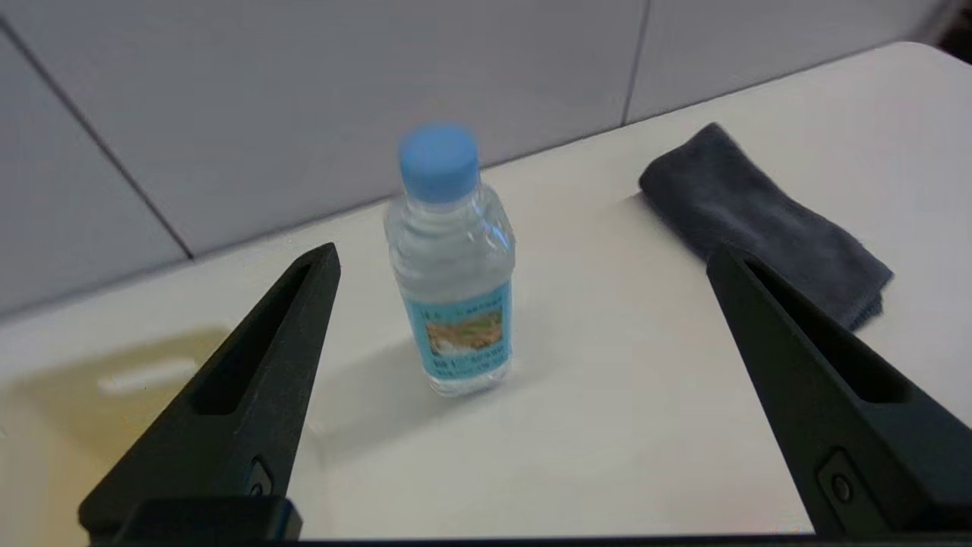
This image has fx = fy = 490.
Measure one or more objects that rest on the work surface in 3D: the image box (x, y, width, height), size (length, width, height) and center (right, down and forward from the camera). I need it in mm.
- clear plastic water bottle: [385, 125, 130, 272]; [56, 40, 177]; [-14, 12, 261] mm

